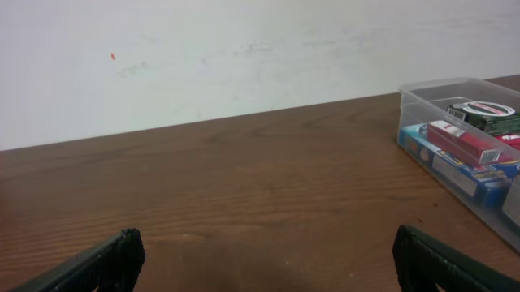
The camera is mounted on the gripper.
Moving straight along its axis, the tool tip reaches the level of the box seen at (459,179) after 208 millimetres.
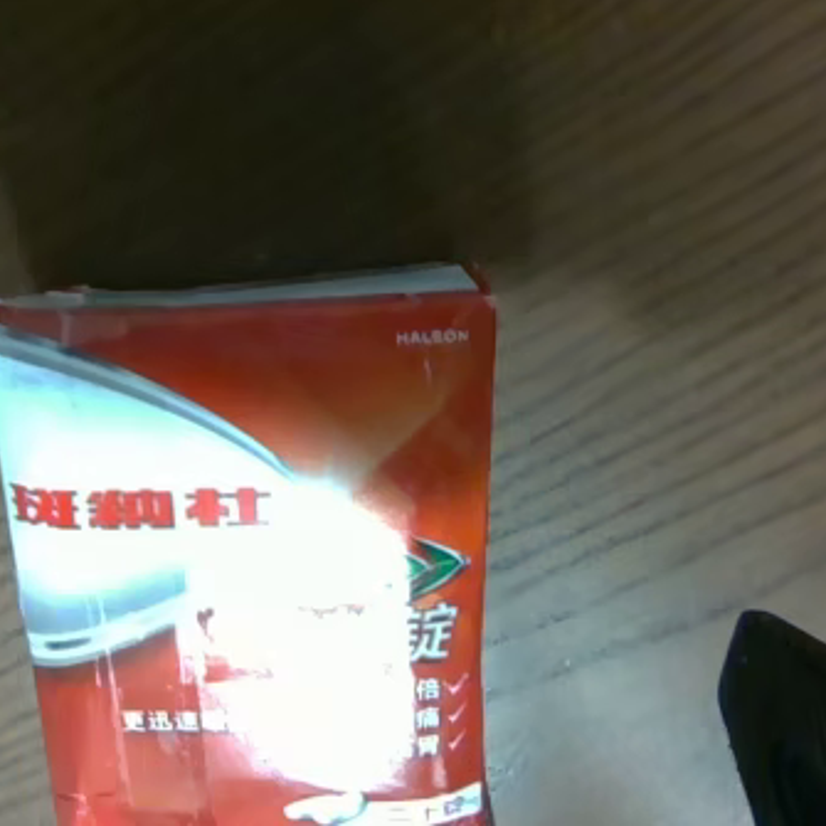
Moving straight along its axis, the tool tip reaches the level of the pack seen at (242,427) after 21 millimetres.
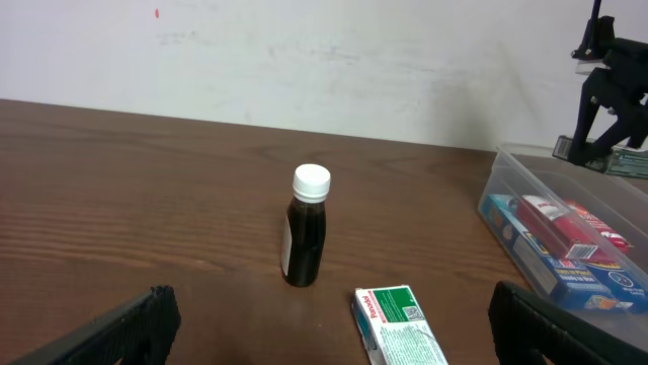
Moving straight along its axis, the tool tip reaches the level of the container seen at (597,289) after 167 millimetres.
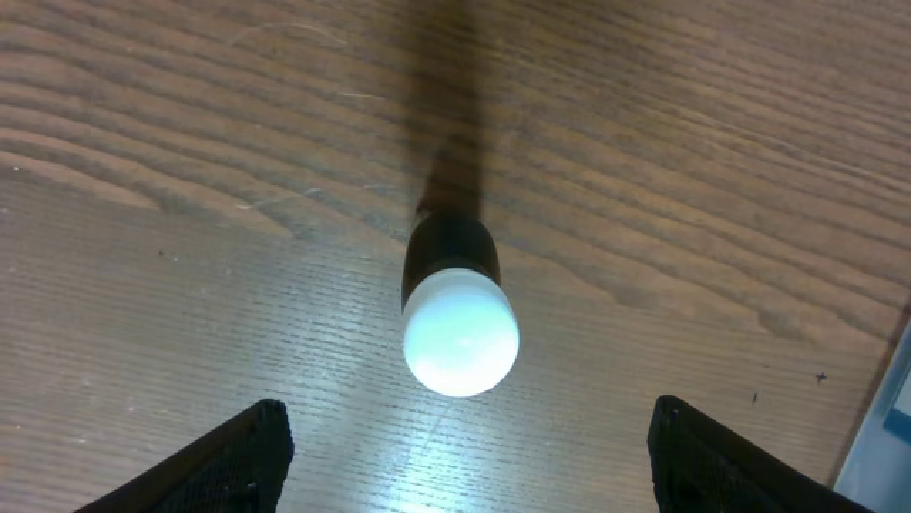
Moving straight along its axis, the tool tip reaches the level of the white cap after 24 millimetres.
